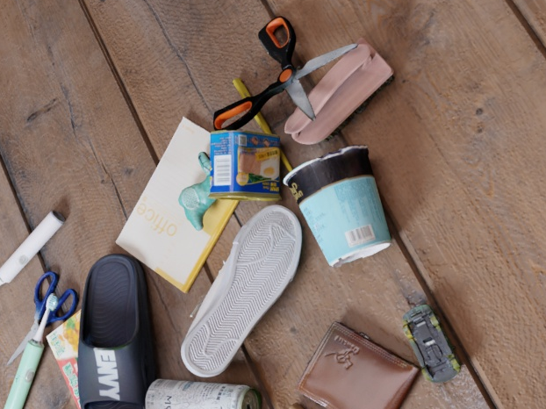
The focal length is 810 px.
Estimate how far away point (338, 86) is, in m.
0.964
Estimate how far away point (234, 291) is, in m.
0.990
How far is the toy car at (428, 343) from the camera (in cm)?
92.5
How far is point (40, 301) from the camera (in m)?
1.215
